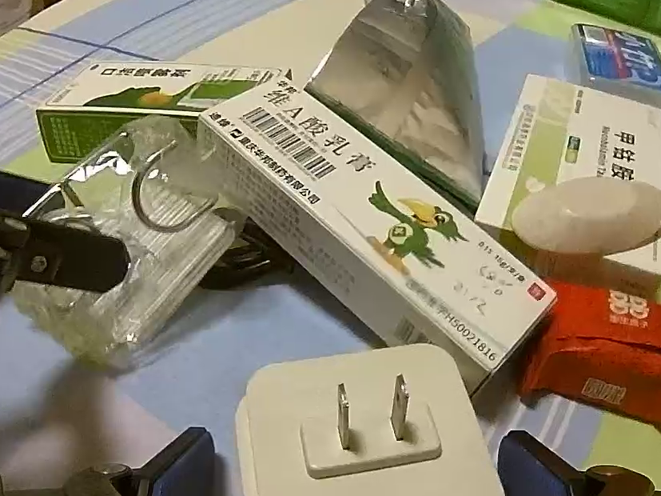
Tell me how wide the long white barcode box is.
45 millimeters
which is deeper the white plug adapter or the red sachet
the red sachet
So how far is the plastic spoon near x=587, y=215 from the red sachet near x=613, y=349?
52 millimeters
